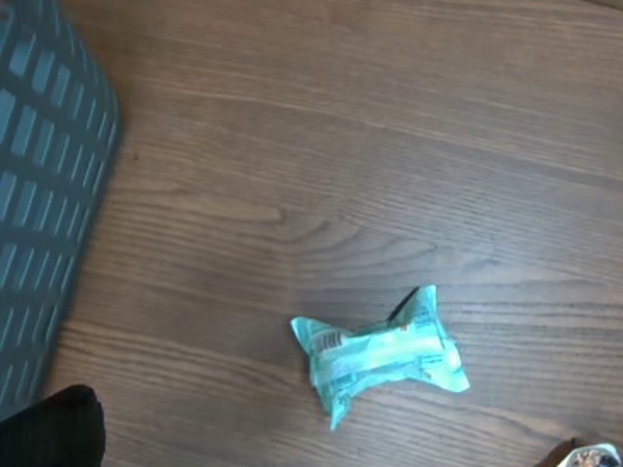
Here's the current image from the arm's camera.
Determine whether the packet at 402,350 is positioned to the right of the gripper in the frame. Yes
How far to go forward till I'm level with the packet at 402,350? 25.4 centimetres
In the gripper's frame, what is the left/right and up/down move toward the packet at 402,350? 1.1 centimetres right, then 19.1 centimetres down
